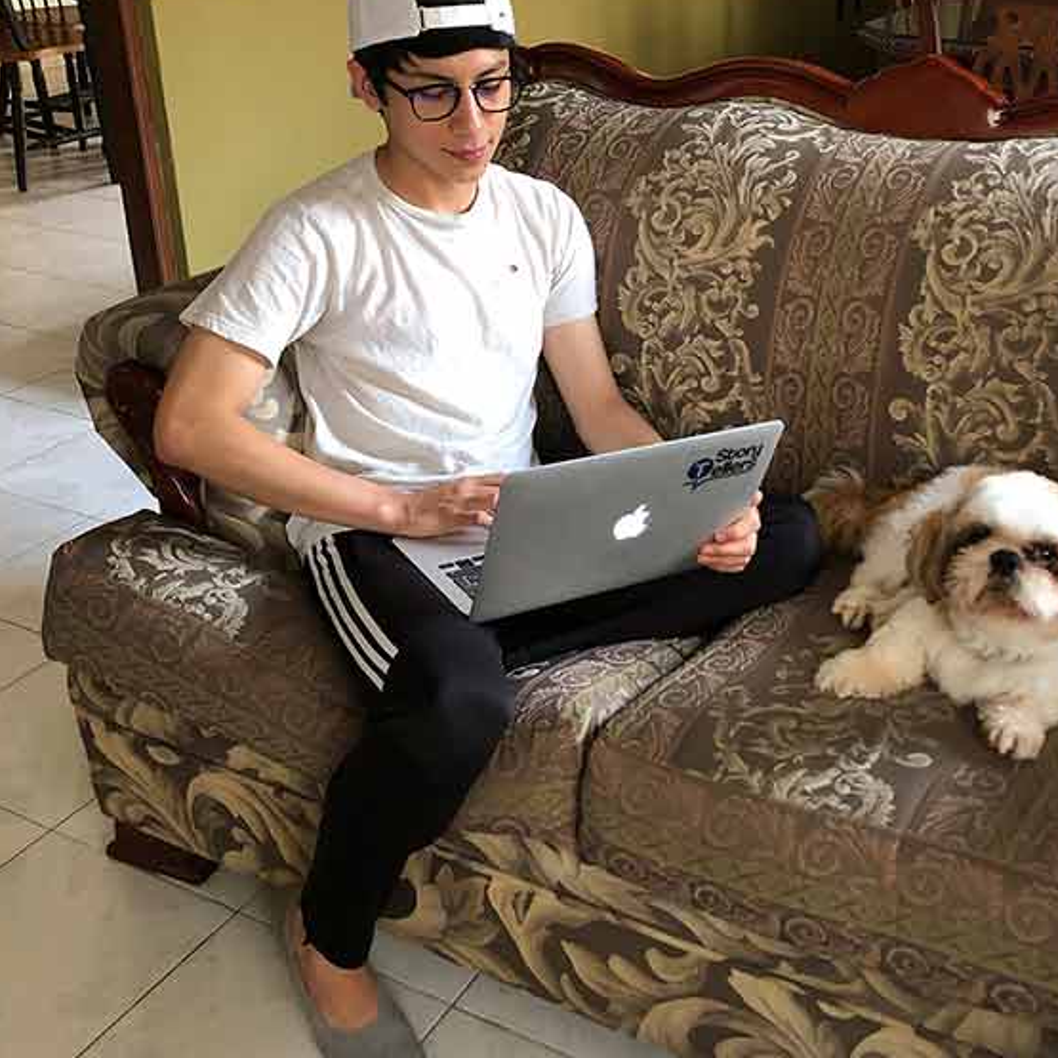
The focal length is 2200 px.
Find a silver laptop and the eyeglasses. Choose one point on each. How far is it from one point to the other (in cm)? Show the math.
Silver laptop: pixel (597, 521), depth ≈ 212.3 cm
Eyeglasses: pixel (452, 96), depth ≈ 223.0 cm
Offset across the image ≈ 45.6 cm
Depth offset = 223.0 - 212.3 = 10.7 cm
Distance = √(offset across the image² + depth offset²) = √(45.6² + 10.7²) = 46.8 cm
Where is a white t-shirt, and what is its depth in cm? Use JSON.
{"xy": [406, 321], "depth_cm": 229.1}
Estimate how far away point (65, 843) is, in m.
2.593
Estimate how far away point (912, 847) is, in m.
2.016
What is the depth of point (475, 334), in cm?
234.5
